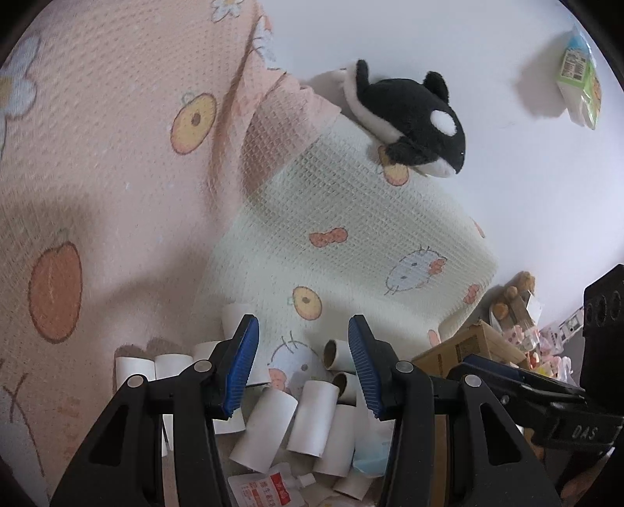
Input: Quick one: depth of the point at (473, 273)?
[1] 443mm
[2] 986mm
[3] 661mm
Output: [1]
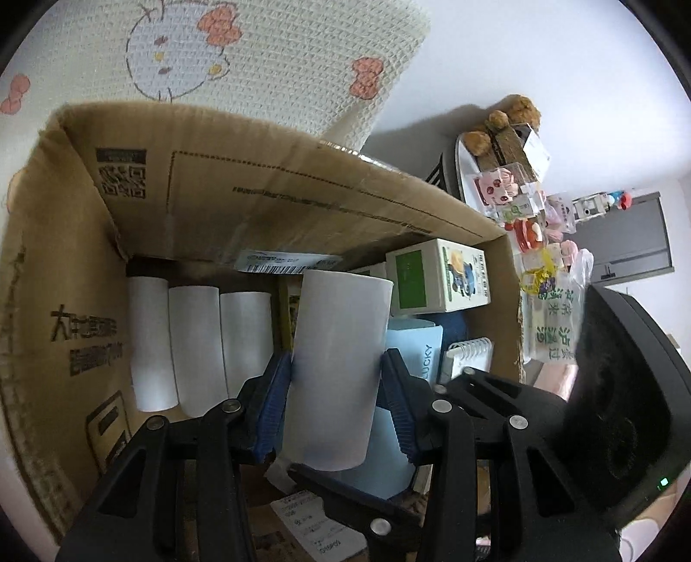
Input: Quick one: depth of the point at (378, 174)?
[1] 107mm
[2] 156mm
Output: [1]
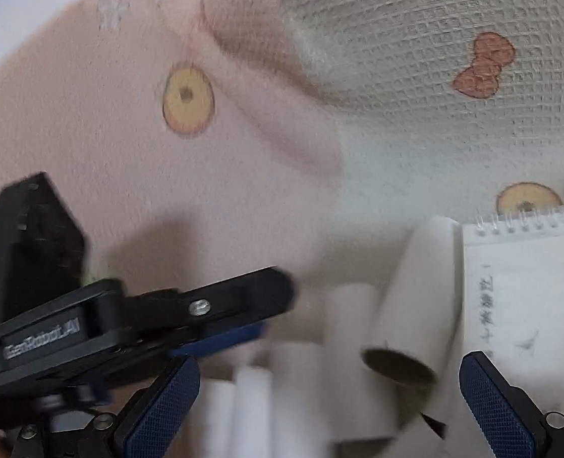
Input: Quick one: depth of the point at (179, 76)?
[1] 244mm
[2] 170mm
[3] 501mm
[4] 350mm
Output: [1]
